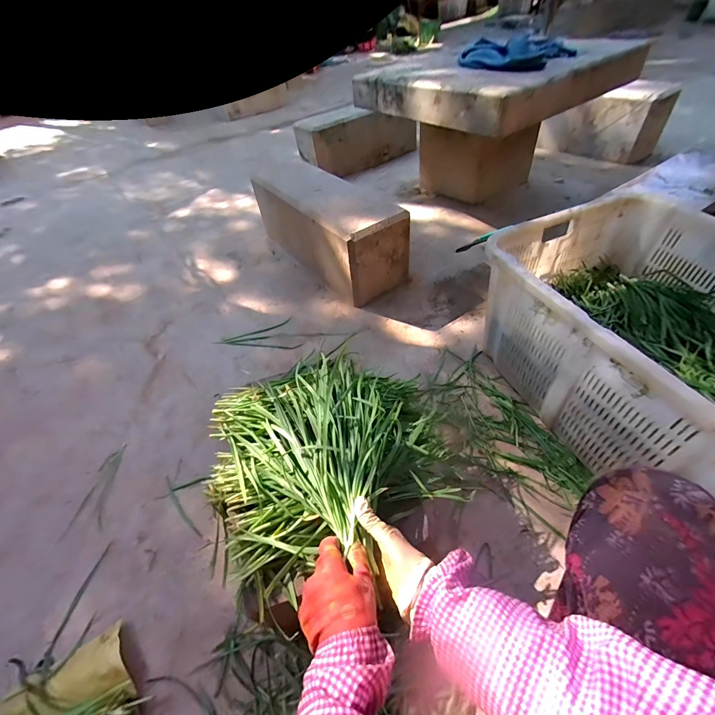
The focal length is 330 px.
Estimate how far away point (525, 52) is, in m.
1.089
